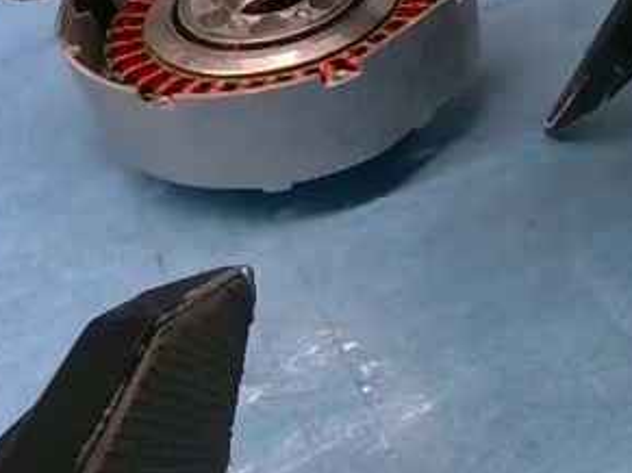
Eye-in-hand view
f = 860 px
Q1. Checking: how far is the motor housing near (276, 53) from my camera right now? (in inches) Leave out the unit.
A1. 6.9

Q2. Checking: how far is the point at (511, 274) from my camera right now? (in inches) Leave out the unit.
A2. 6.2

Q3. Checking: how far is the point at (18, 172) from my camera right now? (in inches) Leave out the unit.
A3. 8.4

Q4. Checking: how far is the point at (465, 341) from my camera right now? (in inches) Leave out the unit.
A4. 5.9

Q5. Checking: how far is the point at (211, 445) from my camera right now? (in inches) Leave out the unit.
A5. 3.7

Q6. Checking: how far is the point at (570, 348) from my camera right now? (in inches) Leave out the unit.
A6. 5.7

